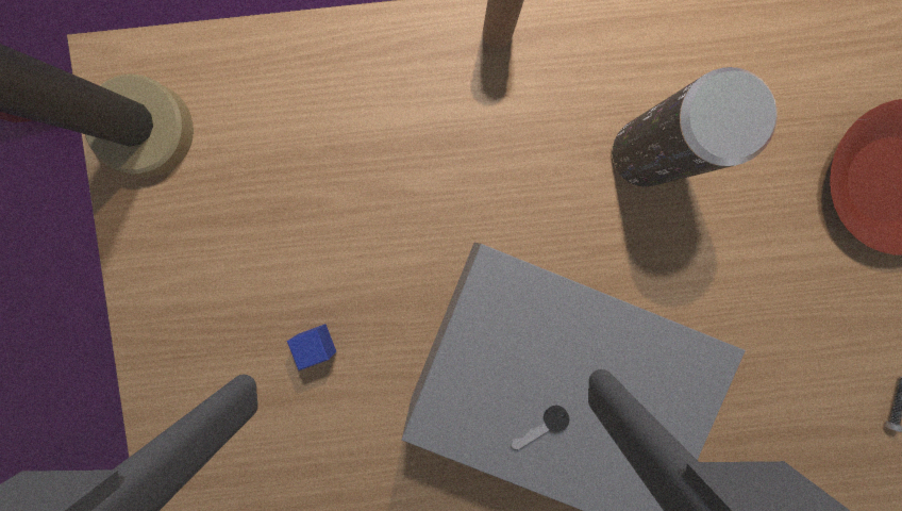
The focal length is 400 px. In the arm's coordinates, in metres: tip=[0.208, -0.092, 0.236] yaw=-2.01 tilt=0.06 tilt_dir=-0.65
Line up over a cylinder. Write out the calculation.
Cylinder: pixel (501, 21)
Spot straight below the gripper: (440, 285)
Gap right in the picture ≈ 0.056 m
Gap up in the picture ≈ 0.226 m
Picture right, in the arm's axes = (cos(yaw), sin(yaw)) = (cos(-2.01), sin(-2.01)) = (-0.425, -0.905)
Picture up, in the arm's axes = (-sin(yaw), cos(yaw)) = (0.905, -0.425)
Move = gap right × picture right + gap up × picture up = 0.056 × (-0.425, -0.905) + 0.226 × (0.905, -0.425) = (0.181, -0.147) m
Target = tip + move = (0.208, -0.092) + (0.181, -0.147) = (0.389, -0.239) m
Distance to move = √(0.181² + (-0.147)²) = 0.233 m
Already lined up (within 0.02 m)? 0.233 ≥ 0.02, so no
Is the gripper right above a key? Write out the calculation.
Key: pixel (547, 425)
Spot straight below the gripper: (440, 285)
Gap right in the picture ≈ 0.083 m
Gap up in the picture ≈ -0.099 m
Picture right, in the arm's axes = (cos(yaw), sin(yaw)) = (cos(-2.01), sin(-2.01)) = (-0.425, -0.905)
Picture up, in the arm's axes = (-sin(yaw), cos(yaw)) = (0.905, -0.425)
Move = gap right × picture right + gap up × picture up = 0.083 × (-0.425, -0.905) + (-0.099) × (0.905, -0.425) = (-0.125, -0.033) m
Target = tip + move = (0.208, -0.092) + (-0.125, -0.033) = (0.083, -0.125) m
Distance to move = √((-0.125)² + (-0.033)²) = 0.129 m
Lined up (within 0.02 m)? 0.129 ≥ 0.02, so no
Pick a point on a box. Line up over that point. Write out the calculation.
Box: pixel (547, 360)
Spot straight below the gripper: (440, 285)
Gap right in the picture ≈ 0.084 m
Gap up in the picture ≈ -0.050 m
Picture right, in the arm's axes = (cos(yaw), sin(yaw)) = (cos(-2.01), sin(-2.01)) = (-0.425, -0.905)
Picture up, in the arm's axes = (-sin(yaw), cos(yaw)) = (0.905, -0.425)
Move = gap right × picture right + gap up × picture up = 0.084 × (-0.425, -0.905) + (-0.050) × (0.905, -0.425) = (-0.081, -0.055) m
Target = tip + move = (0.208, -0.092) + (-0.081, -0.055) = (0.127, -0.147) m
Distance to move = √((-0.081)² + (-0.055)²) = 0.098 m
Already lined up (within 0.02 m)? 0.098 ≥ 0.02, so no
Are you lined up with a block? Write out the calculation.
Block: pixel (312, 347)
Spot straight below the gripper: (440, 285)
Gap right in the picture ≈ -0.117 m
Gap up in the picture ≈ -0.052 m
Picture right, in the arm's axes = (cos(yaw), sin(yaw)) = (cos(-2.01), sin(-2.01)) = (-0.425, -0.905)
Picture up, in the arm's axes = (-sin(yaw), cos(yaw)) = (0.905, -0.425)
Move = gap right × picture right + gap up × picture up = -0.117 × (-0.425, -0.905) + (-0.052) × (0.905, -0.425) = (0.003, 0.128) m
Target = tip + move = (0.208, -0.092) + (0.003, 0.128) = (0.211, 0.036) m
Distance to move = √(0.003² + 0.128²) = 0.128 m
Lined up (within 0.02 m)? 0.128 ≥ 0.02, so no
